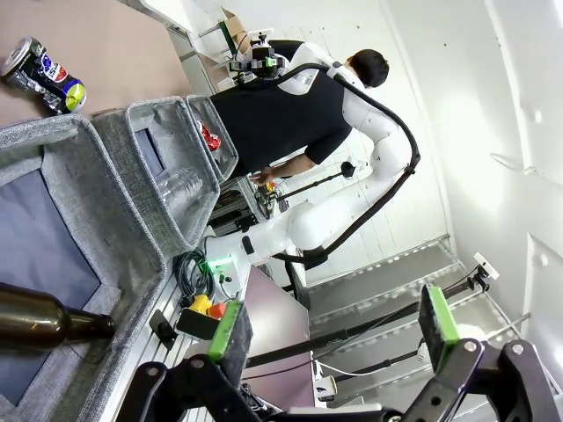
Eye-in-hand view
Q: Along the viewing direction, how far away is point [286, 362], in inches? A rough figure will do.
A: The estimated depth of point [286, 362] from the camera is 38 inches.
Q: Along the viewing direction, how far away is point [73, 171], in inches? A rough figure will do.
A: The estimated depth of point [73, 171] from the camera is 13 inches.
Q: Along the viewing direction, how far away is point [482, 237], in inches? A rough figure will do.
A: The estimated depth of point [482, 237] from the camera is 109 inches.
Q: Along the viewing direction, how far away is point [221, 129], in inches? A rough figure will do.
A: The estimated depth of point [221, 129] from the camera is 38 inches.
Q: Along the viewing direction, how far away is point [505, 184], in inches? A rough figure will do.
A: The estimated depth of point [505, 184] from the camera is 83 inches.
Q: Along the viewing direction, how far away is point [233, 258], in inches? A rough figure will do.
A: The estimated depth of point [233, 258] from the camera is 38 inches.
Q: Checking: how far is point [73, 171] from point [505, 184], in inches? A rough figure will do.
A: The estimated distance from point [505, 184] to point [73, 171] is 107 inches.
